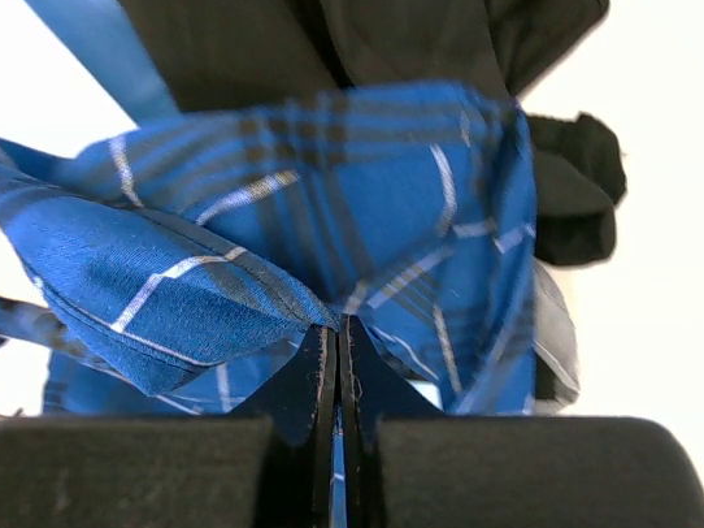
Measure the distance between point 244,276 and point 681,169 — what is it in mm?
363

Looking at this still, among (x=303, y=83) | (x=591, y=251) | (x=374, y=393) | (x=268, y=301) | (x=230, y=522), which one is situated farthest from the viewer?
(x=591, y=251)

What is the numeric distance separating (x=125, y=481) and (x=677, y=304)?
402mm

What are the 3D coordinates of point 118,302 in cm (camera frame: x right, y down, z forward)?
(-6.3, 1.0, 13.5)

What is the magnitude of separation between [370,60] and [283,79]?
0.047 metres

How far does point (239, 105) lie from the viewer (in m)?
0.218

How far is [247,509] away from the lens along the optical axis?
0.106ft

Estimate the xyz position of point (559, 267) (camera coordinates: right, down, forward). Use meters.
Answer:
(0.148, 0.002, 0.365)

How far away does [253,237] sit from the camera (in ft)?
0.542

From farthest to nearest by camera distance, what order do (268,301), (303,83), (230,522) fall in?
(303,83) > (268,301) > (230,522)

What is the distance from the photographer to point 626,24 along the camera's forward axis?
0.409 meters

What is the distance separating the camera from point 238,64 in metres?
0.206

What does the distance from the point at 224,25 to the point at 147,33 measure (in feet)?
0.094

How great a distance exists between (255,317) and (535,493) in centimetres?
11.1

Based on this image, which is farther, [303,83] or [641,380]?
[641,380]

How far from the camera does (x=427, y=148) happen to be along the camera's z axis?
7.07 inches

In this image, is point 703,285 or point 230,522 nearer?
point 230,522

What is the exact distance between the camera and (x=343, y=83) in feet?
0.771

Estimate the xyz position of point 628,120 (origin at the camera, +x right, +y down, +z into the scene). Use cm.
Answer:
(21.3, -11.1, 39.1)

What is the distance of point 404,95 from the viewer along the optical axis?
17.9 centimetres

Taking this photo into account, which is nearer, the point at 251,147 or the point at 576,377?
the point at 251,147

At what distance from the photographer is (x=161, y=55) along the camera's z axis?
0.194 meters
